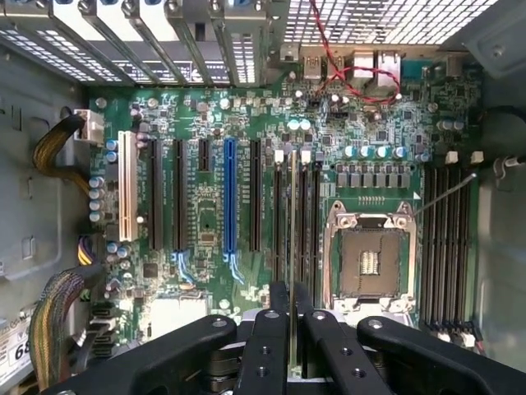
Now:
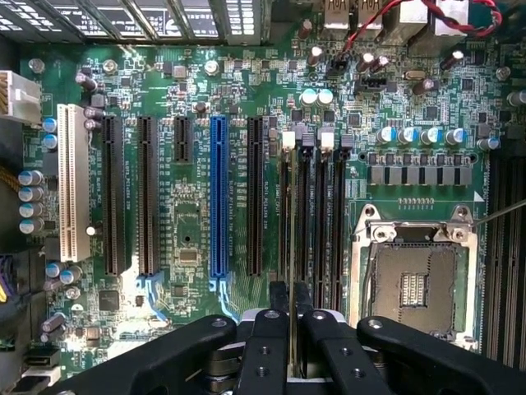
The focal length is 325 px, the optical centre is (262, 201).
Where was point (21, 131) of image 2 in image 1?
[89, 149]
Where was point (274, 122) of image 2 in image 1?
[269, 142]
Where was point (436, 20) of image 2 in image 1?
[379, 75]
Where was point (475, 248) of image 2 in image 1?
[414, 233]
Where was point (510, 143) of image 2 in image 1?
[438, 157]
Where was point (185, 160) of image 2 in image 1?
[206, 169]
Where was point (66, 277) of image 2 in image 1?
[122, 253]
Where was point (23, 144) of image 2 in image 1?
[90, 158]
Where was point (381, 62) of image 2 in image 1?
[344, 101]
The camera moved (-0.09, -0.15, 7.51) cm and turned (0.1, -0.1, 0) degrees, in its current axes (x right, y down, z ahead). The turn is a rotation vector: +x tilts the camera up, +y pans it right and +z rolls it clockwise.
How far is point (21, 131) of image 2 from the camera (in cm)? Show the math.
Same point in image 1: (89, 149)
Lens distortion: small
Without the rotation = (89, 149) rotated by (-0.1, 0.1, 0) degrees = (90, 150)
Shift in x = 90 - 21 = 69 px
Pixels from centre = 90 - 262 = -172 px
Depth = (focal length × move right - pixels from centre × move ahead) / shift = (325 × (-0.09) - (-172) × 7.51) / 69 = (-29.25 - (-1291.72)) / 69 = 1262.47 / 69 = 18.3 cm
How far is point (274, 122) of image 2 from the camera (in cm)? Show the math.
Same point in image 1: (269, 142)
Lens distortion: small
Without the rotation = (269, 142) rotated by (-0.1, 0.1, 0) degrees = (270, 143)
Shift in y = 143 - 122 = 21 px
Pixels from centre = 143 - 201 = -58 px
Depth = (focal length × move down - pixels from centre × move ahead) / shift = (325 × (-0.15) - (-58) × 7.51) / 21 = (-48.75 - (-435.58)) / 21 = 386.83 / 21 = 18.4 cm
